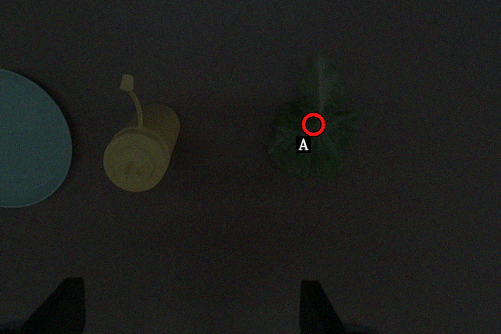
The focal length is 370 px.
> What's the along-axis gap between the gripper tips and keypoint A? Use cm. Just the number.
34.1
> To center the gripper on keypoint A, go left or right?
right
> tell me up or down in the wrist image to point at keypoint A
up
